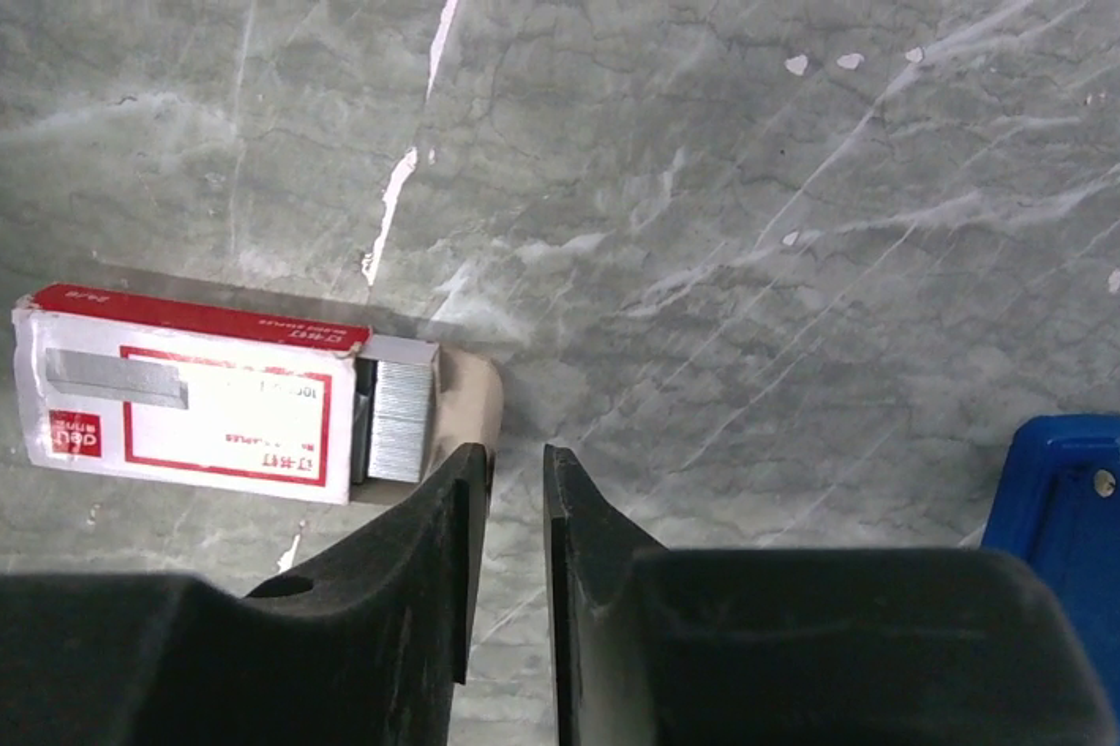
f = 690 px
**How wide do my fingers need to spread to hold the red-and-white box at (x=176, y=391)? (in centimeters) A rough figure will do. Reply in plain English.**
It measures about 4 centimetres.

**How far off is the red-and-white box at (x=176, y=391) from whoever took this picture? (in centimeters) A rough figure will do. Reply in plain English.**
Estimated at 14 centimetres.

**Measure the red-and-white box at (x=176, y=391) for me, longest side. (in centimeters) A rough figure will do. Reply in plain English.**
Around 7 centimetres long.

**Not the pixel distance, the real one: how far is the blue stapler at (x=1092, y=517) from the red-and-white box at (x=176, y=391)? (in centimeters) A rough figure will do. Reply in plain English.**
roughly 21 centimetres

